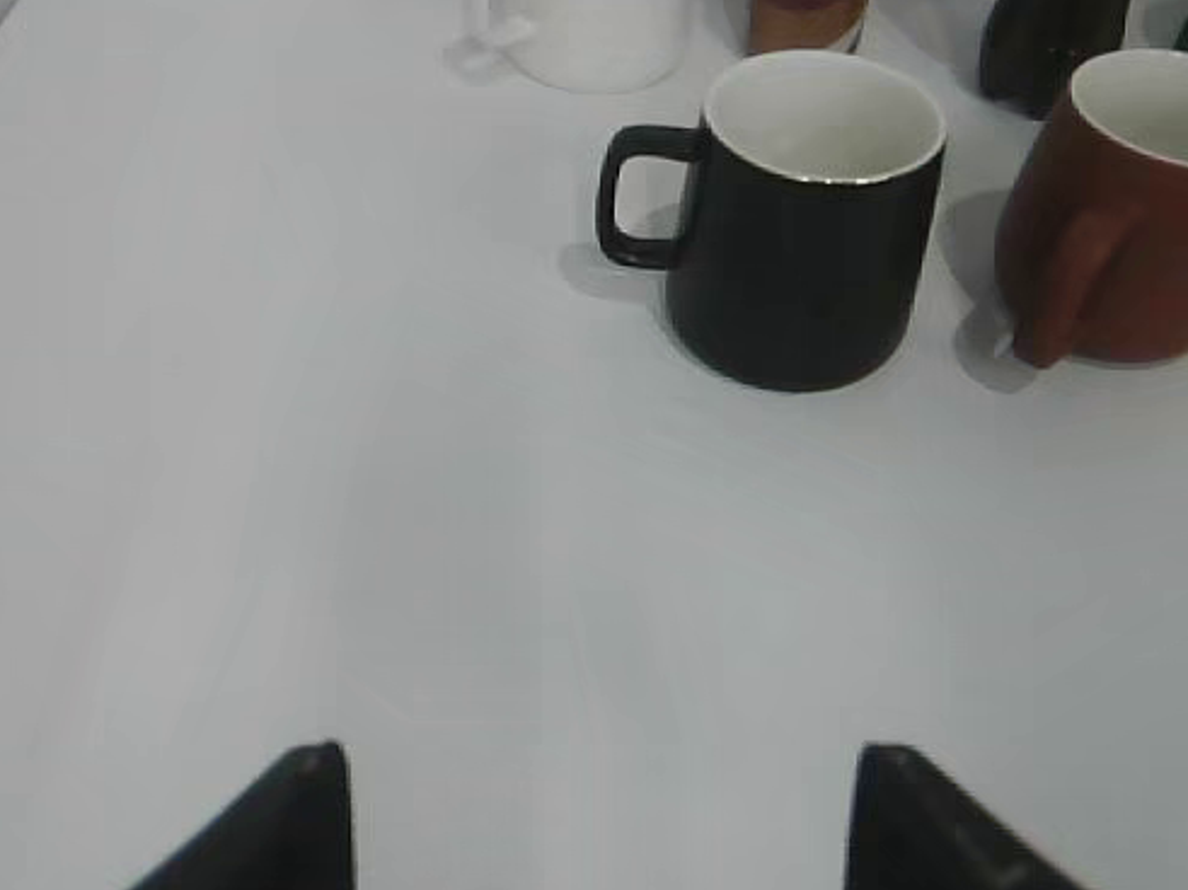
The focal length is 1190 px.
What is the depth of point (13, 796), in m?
0.311
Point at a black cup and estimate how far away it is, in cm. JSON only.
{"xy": [814, 153], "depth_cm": 44.0}
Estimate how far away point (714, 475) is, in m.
0.395
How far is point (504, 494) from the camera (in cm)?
38.7
